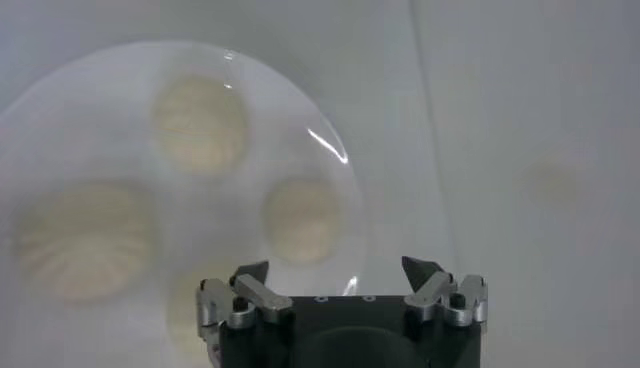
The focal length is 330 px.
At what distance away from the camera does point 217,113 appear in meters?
0.300

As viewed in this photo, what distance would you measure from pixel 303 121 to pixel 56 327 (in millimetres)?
255

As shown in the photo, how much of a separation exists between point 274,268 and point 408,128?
256 mm

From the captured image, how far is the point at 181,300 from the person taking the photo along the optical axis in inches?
10.60

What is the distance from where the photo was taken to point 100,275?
0.796 feet

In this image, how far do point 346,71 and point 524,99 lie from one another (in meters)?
0.221

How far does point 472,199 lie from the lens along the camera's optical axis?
0.448m

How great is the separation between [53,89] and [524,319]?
52.9 cm

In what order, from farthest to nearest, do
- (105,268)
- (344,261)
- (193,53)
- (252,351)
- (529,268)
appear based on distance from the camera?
(529,268), (344,261), (193,53), (105,268), (252,351)

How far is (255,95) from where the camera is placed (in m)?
0.311

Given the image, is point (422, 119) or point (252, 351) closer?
point (252, 351)

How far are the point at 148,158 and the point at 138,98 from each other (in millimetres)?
49

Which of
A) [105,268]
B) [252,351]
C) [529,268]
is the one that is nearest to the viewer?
[252,351]

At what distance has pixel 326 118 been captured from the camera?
0.340 meters

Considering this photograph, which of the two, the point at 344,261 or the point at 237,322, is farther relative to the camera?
the point at 344,261

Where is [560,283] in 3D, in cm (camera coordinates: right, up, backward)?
(26.8, -10.5, -36.7)

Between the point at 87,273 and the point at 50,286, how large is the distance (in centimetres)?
2.2

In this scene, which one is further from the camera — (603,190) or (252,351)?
(603,190)

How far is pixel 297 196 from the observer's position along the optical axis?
0.331 meters

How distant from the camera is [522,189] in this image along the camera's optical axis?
15.66 inches

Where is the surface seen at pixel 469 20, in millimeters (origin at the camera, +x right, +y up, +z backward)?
(202, 233, -449)

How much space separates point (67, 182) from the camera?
0.238 metres

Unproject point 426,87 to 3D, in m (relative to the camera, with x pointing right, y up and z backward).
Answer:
(0.147, 0.145, -0.466)
